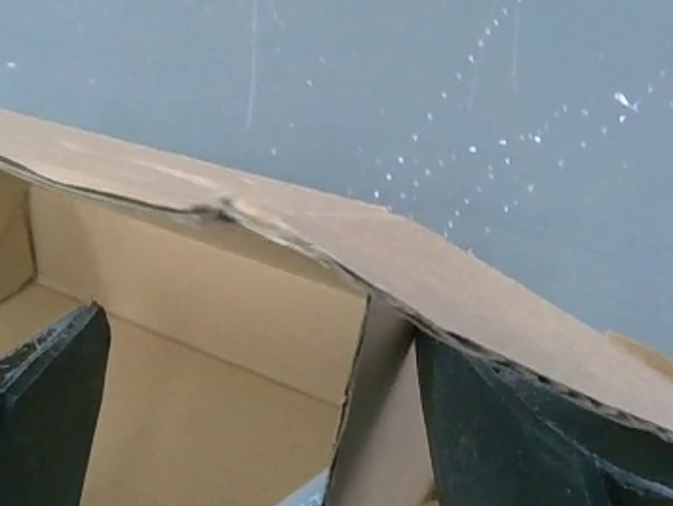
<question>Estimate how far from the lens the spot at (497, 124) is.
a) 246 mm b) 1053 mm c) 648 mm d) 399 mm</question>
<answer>d</answer>
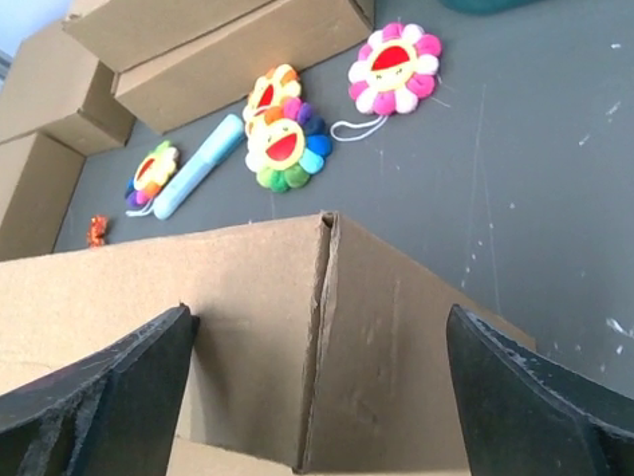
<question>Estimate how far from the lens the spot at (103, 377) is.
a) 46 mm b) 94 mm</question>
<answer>b</answer>
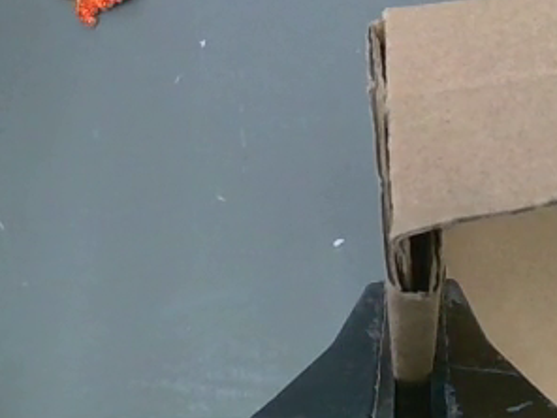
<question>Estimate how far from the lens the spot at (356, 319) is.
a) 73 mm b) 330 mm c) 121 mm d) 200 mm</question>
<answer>c</answer>
